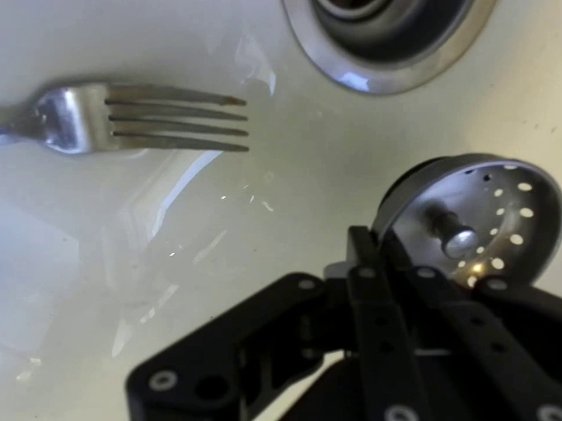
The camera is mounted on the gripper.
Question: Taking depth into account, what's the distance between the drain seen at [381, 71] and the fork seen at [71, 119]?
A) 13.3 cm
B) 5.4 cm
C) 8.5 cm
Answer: A) 13.3 cm

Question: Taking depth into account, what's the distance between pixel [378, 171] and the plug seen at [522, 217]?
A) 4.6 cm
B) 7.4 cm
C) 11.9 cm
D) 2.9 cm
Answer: B) 7.4 cm

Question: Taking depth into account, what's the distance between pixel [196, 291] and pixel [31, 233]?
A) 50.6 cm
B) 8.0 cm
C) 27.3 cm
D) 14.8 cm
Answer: B) 8.0 cm

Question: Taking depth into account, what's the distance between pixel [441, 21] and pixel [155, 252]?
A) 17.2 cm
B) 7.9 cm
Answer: A) 17.2 cm

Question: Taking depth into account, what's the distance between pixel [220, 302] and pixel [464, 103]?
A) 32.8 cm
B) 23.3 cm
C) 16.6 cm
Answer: C) 16.6 cm

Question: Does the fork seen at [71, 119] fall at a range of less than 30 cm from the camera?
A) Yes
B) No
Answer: A) Yes

